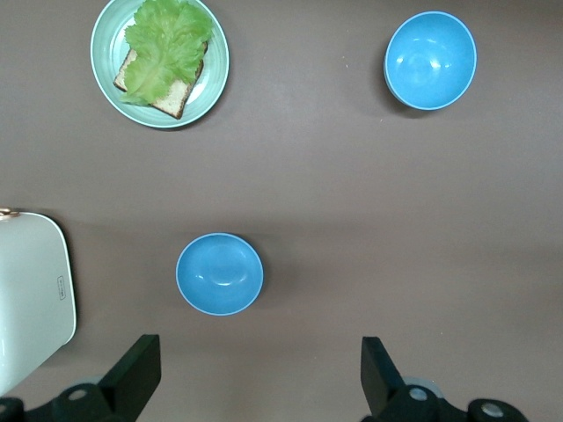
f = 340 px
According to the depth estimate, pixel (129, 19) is 49.9cm from the camera.
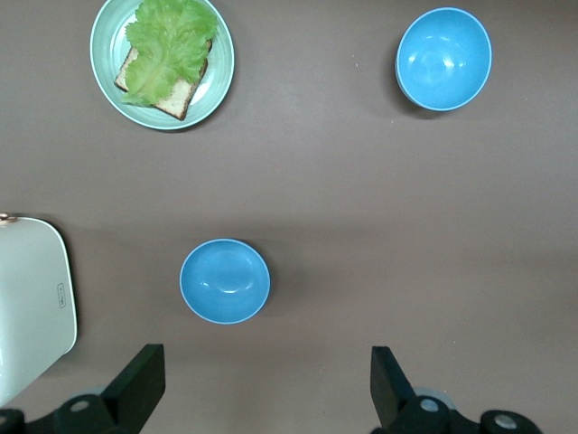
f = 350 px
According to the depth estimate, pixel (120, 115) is 51.9cm from the camera.
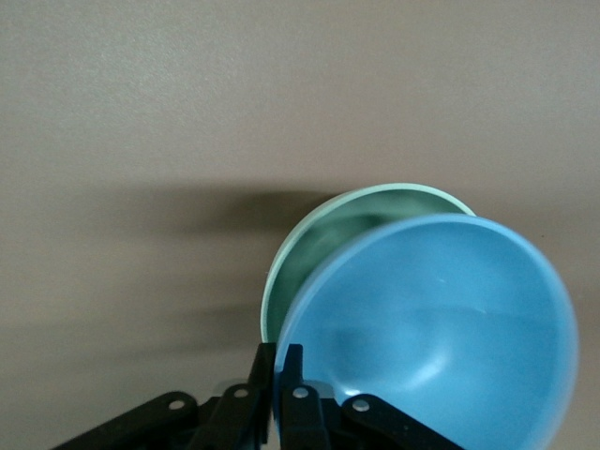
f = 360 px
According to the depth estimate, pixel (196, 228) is 20.8cm from the camera.
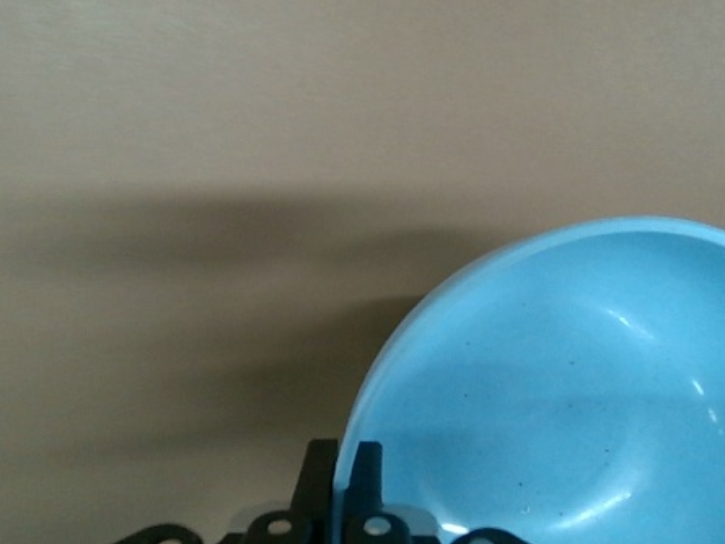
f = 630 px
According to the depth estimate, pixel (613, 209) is 29.6cm from the camera.
